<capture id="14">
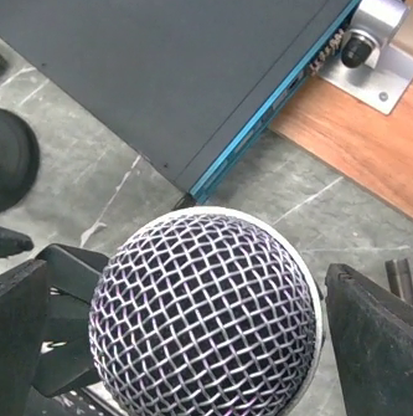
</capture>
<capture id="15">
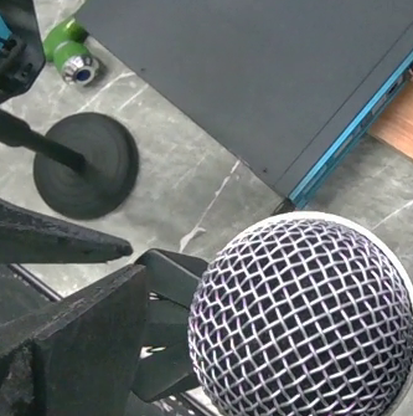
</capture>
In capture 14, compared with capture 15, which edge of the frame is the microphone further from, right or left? right
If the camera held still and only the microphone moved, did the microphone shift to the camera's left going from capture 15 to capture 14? yes
